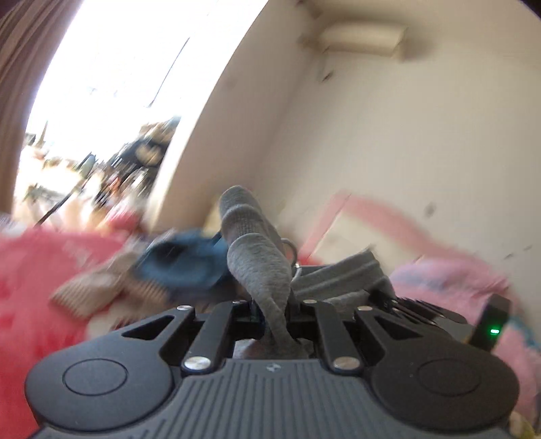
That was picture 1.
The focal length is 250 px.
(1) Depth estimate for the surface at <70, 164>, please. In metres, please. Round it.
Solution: 2.1 meters
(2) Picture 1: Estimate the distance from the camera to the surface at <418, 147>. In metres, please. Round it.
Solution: 1.4 meters
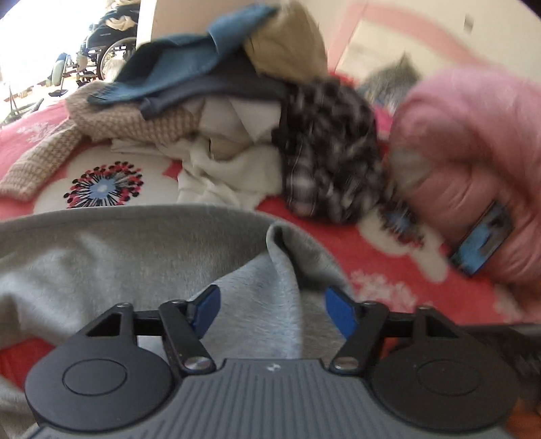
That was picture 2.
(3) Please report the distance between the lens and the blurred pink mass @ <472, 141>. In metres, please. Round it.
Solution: 0.3 meters
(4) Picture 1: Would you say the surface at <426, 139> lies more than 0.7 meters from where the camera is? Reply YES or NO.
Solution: YES
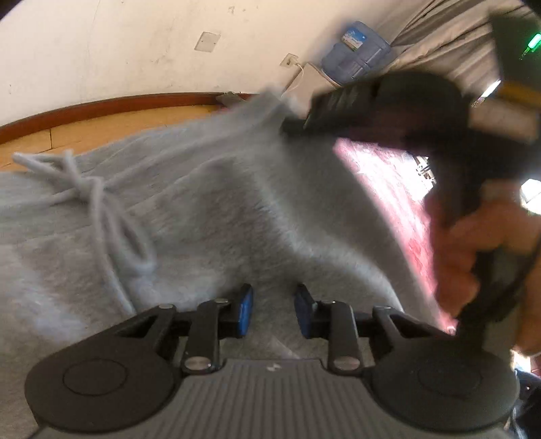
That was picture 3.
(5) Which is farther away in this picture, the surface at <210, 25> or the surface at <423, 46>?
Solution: The surface at <423, 46>
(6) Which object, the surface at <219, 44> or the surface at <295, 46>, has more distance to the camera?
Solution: The surface at <295, 46>
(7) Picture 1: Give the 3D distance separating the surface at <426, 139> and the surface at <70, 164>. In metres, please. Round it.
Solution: 3.3 meters
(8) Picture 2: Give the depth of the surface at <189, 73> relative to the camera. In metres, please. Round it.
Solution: 0.3 meters
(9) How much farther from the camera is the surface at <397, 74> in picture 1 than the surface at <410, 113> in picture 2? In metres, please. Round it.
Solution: 1.2 meters
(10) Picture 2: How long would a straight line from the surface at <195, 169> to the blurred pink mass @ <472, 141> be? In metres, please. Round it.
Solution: 0.4 meters
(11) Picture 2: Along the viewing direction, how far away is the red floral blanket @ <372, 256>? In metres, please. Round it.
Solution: 0.3 meters
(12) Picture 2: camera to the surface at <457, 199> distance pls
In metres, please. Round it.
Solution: 0.3 meters
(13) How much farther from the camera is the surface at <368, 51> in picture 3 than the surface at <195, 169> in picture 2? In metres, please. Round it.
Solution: 0.7 meters
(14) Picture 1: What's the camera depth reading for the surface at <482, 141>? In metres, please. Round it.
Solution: 1.1 meters
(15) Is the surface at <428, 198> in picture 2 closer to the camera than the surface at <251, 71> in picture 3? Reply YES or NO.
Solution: YES
